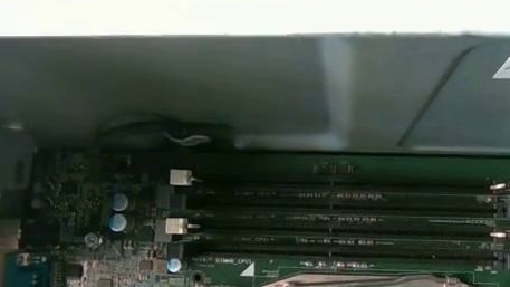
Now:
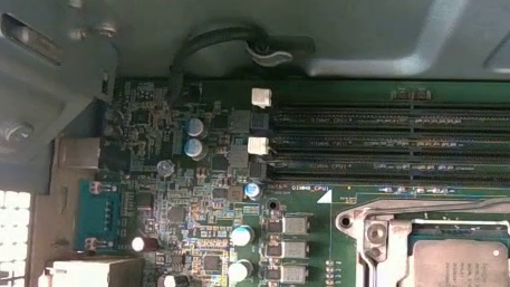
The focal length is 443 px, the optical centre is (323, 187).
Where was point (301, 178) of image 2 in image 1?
[225, 251]
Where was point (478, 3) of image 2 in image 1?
[366, 113]
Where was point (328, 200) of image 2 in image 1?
[251, 273]
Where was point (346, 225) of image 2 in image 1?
out of view
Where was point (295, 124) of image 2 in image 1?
[219, 198]
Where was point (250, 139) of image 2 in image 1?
[168, 219]
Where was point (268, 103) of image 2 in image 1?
[187, 183]
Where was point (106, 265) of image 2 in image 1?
out of view
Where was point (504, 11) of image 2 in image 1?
[394, 118]
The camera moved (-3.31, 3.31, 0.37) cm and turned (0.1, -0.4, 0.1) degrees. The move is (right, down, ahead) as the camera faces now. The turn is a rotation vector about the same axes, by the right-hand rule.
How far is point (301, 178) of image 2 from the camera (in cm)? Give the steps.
Match in image 1: (225, 251)
Lens distortion: small
Without the rotation = (225, 251) rotated by (-0.1, 0.4, -0.1) degrees = (228, 252)
Parallax in y = 252 - 178 = 74 px
Pixels from centre = 252 - 187 = 65 px
Depth = (focal length * move down - pixels from centre * move ahead) / parallax = (443 * 3.31 - 65 * 0.37) / 74 = (1466.33 - 24.05) / 74 = 1442.28 / 74 = 19.5 cm
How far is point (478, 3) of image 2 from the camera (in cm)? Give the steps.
Match in image 1: (366, 113)
Lens distortion: small
Without the rotation = (366, 113) rotated by (-0.1, 0.4, -0.1) degrees = (369, 114)
Parallax in y = 114 - 3 = 111 px
Pixels from centre = 114 - 187 = -73 px
Depth = (focal length * move down - pixels from centre * move ahead) / parallax = (443 * 3.31 - (-73) * 0.37) / 111 = (1466.33 - (-27.01)) / 111 = 1493.34 / 111 = 13.5 cm
